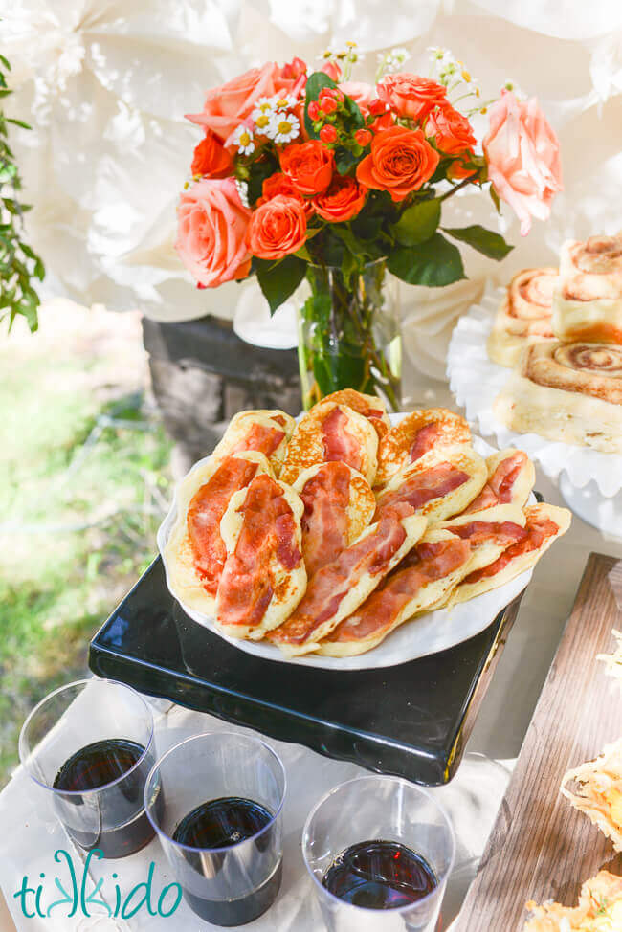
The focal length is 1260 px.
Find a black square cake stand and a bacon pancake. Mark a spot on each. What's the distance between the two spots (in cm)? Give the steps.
Black square cake stand: at (299, 695), depth ≈ 83.2 cm
Bacon pancake: at (260, 559), depth ≈ 84.0 cm
Gap across the image ≈ 9.3 cm
Depth gap = 84.0 - 83.2 = 0.8 cm
Straight-line distance = √(gap across the image² + depth gap²) = √(9.3² + 0.8²) = 9.3 cm
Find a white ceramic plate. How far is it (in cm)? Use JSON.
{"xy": [404, 635], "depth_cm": 83.5}
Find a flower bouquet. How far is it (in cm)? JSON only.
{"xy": [354, 198], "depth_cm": 94.9}
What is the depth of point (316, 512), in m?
0.88
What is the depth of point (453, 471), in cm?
91.2
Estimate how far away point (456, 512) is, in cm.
90.2
